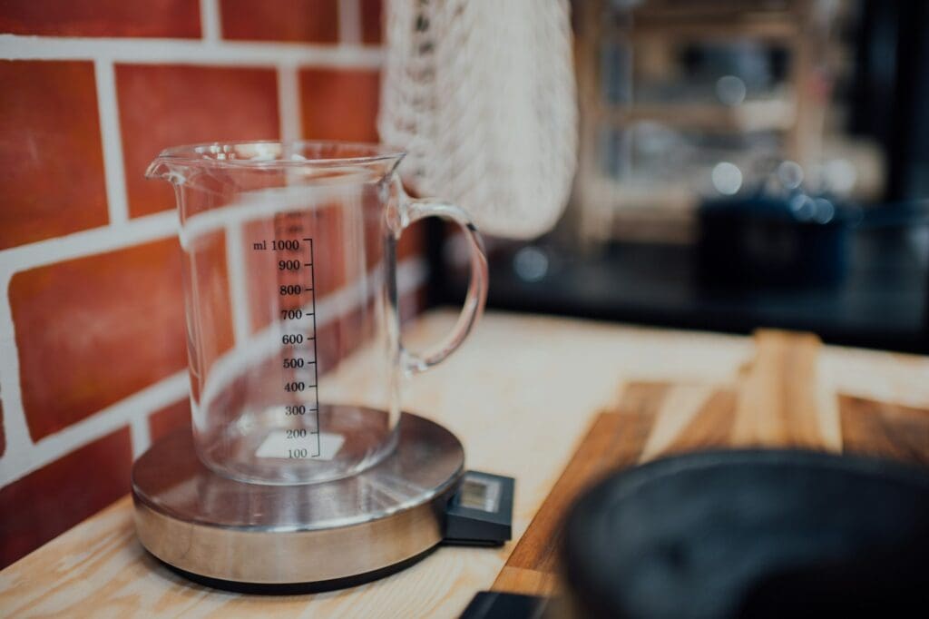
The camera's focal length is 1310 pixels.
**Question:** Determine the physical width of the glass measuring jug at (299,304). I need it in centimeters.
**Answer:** 17.3 centimeters

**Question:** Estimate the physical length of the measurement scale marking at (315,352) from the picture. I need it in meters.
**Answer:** 0.108 meters

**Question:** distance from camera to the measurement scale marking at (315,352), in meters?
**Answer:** 0.652 meters

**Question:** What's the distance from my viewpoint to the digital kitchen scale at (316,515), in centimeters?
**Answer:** 59.9 centimeters

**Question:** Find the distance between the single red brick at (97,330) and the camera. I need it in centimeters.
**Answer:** 69.7 centimeters

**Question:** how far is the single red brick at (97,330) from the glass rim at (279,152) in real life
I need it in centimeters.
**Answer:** 13.6 centimeters

